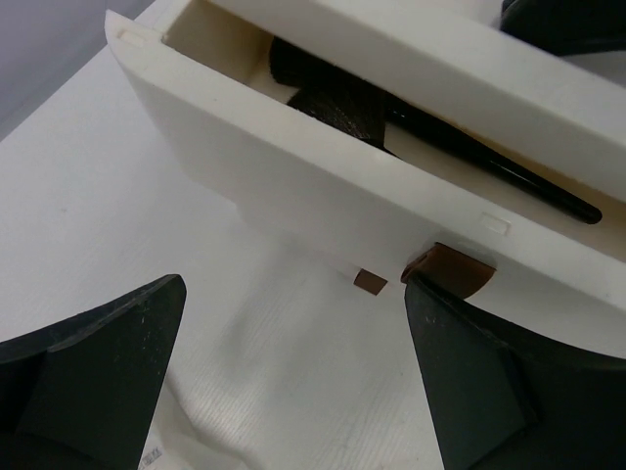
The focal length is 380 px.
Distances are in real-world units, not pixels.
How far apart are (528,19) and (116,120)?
35.6 cm

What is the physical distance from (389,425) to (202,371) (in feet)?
0.500

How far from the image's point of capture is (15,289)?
30.4 cm

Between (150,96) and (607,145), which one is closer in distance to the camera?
(607,145)

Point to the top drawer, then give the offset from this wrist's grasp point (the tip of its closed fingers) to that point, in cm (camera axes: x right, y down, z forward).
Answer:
[294,167], offset (0.1, -3.8, -3.7)

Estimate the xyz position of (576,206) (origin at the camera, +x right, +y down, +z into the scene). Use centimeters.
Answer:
(11.8, -1.6, 16.7)

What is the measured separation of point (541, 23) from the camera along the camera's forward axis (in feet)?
0.294

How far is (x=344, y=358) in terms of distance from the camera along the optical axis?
1.015 feet

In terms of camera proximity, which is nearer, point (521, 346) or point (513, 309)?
point (521, 346)

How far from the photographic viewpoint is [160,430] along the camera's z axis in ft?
0.849

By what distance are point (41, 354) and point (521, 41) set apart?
0.433 feet

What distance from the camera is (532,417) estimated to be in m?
0.067

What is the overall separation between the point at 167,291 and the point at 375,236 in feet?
0.247

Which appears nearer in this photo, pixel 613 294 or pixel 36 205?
pixel 613 294

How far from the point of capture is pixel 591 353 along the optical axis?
0.077 m

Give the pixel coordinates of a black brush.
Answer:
(337, 98)

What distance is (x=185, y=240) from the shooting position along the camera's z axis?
1.070ft

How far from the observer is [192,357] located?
30.0 cm

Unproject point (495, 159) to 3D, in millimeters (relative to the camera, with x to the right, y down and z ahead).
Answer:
(81, -36, 166)
